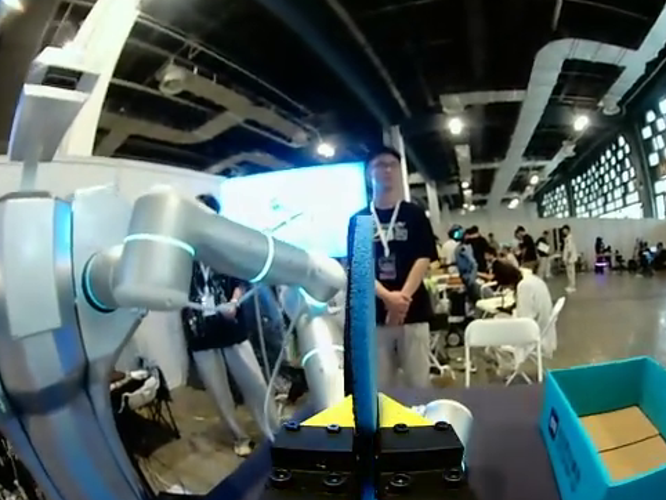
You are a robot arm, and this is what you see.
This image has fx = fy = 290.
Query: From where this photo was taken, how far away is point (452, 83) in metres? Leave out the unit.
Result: 4.6
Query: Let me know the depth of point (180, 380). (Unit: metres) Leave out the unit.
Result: 2.7
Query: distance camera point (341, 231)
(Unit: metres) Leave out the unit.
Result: 2.0
